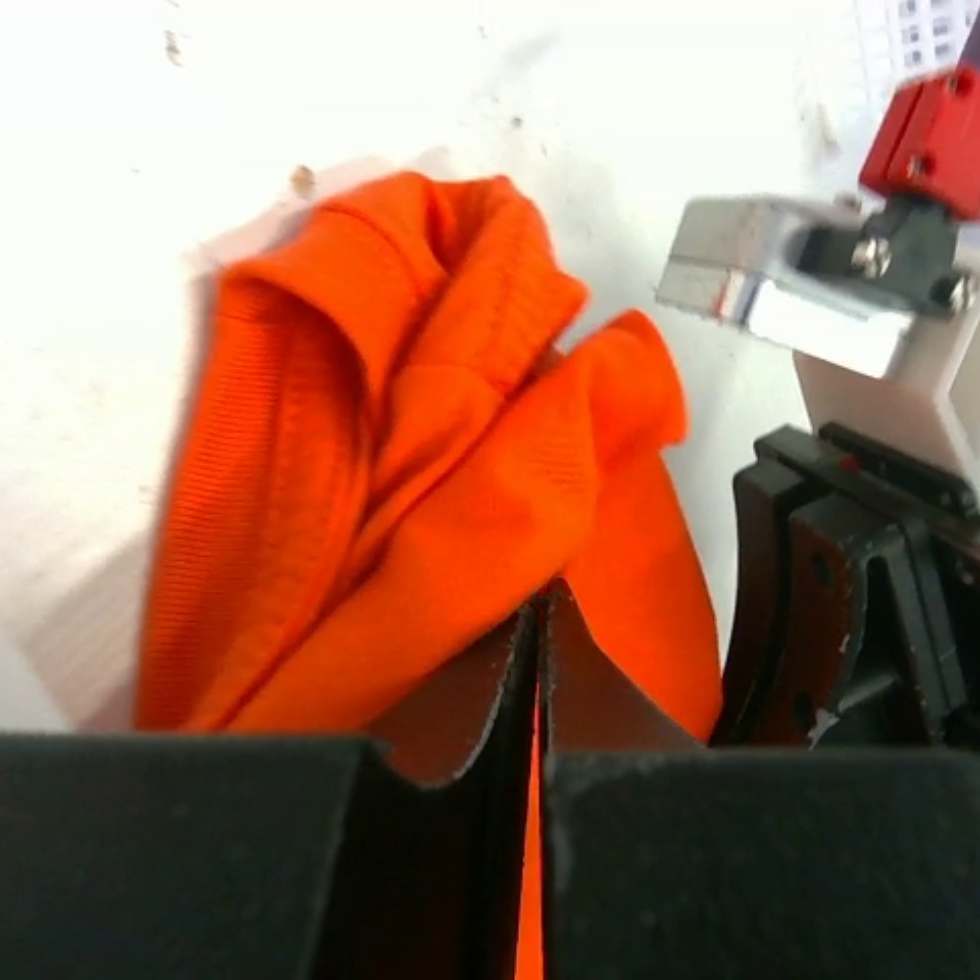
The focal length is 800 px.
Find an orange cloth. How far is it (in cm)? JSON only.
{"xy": [397, 464], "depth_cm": 12.4}
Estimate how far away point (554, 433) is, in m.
0.13
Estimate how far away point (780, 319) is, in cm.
13.5
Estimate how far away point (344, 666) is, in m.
0.11
